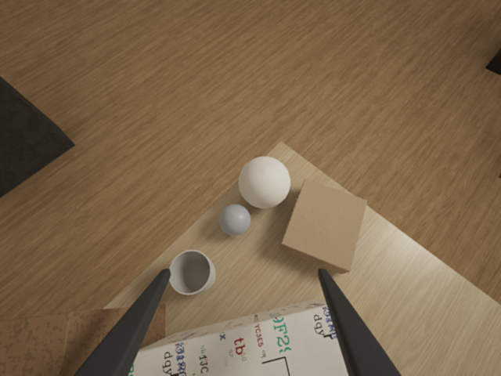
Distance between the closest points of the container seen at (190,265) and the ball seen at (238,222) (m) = 0.036
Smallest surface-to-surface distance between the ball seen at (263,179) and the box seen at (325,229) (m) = 0.014
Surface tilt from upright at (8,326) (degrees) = 90
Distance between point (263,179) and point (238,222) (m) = 0.060
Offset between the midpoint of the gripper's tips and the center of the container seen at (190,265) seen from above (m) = 0.062
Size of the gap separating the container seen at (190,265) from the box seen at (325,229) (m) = 0.082
